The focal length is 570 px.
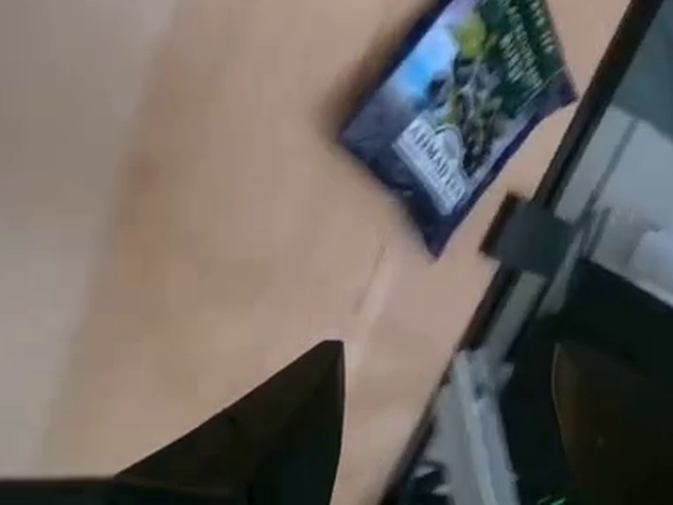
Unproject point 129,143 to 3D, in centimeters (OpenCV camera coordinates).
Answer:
(-4.0, -2.1, 11.7)

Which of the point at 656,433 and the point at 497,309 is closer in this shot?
the point at 656,433

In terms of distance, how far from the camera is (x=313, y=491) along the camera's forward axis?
8.2 cm

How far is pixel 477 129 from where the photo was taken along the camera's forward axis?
168mm

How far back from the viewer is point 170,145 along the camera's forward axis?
122 mm

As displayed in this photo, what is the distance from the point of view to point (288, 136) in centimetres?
13.8

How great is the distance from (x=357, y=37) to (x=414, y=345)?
0.387ft

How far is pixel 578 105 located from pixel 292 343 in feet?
0.443

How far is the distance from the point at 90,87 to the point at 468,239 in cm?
13.3

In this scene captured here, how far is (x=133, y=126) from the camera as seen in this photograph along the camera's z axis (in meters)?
0.116

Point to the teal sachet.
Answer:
(458, 96)

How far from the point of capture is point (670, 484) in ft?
0.206

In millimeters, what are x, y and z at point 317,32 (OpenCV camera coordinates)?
(-4, -49, 129)

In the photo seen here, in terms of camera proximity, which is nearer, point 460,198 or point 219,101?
point 219,101

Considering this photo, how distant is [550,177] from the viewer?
0.708 feet

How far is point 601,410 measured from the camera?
0.080 metres

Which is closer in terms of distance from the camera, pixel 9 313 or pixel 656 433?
pixel 656 433

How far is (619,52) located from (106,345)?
19.5cm
